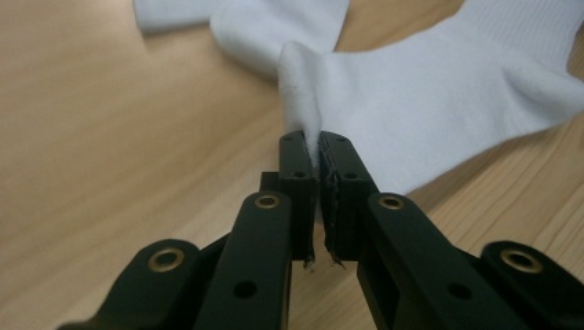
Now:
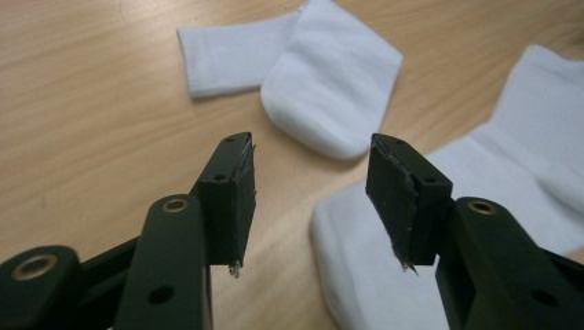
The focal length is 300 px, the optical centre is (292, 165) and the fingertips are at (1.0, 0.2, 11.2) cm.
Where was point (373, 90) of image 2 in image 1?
[327, 19]
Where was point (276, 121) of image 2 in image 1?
[227, 47]
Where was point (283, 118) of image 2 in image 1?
[232, 45]
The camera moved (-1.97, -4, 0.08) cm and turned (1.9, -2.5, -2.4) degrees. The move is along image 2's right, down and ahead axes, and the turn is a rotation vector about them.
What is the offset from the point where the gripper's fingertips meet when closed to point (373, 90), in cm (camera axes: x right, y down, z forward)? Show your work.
In image 1: (327, 19)
Lens distortion: small
Corrected for the turn = (327, 19) rotated by (-1.9, 2.5, 2.4) degrees = (346, 32)
Disparity in y = 32 − 90 = -58 px
Pixels from centre = 32 − 165 = -133 px
Depth = (focal length × move down − pixels from centre × move ahead) ÷ disparity = (300 × (-4) − (-133) × 0.08) ÷ (-58) = (-1200 − (-10.64)) ÷ (-58) = -1189.36 ÷ (-58) = 20.5 cm
Right of the camera = (x − centre x) × depth ÷ focal length = (373 − 292) × 20.5 ÷ 300 = 5.5 cm
Down from the camera = (y − centre y) × depth ÷ focal length = (90 − 165) × 20.5 ÷ 300 = -5.1 cm
Offset = (right, down, depth) − fingertips = (5.5, -5.1, 20.5) − (1.0, 0.2, 11.2) = (4.5, -5.3, 9.3) cm
Between the fingers? no
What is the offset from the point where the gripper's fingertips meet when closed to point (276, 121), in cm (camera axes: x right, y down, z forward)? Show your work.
In image 1: (227, 47)
Lens distortion: small
Corrected for the turn = (227, 47) rotated by (-1.9, 2.5, 2.4) degrees = (246, 57)
Disparity in y = 57 − 121 = -64 px
Pixels from centre = 57 − 165 = -108 px
Depth = (focal length × move down − pixels from centre × move ahead) ÷ disparity = (300 × (-4) − (-108) × 0.08) ÷ (-64) = (-1200 − (-8.64)) ÷ (-64) = -1191.36 ÷ (-64) = 18.6 cm
Right of the camera = (x − centre x) × depth ÷ focal length = (276 − 292) × 18.6 ÷ 300 = -1.0 cm
Down from the camera = (y − centre y) × depth ÷ focal length = (121 − 165) × 18.6 ÷ 300 = -2.7 cm
Offset = (right, down, depth) − fingertips = (-1.0, -2.7, 18.6) − (1.0, 0.2, 11.2) = (-2.0, -2.9, 7.4) cm
Between the fingers? no
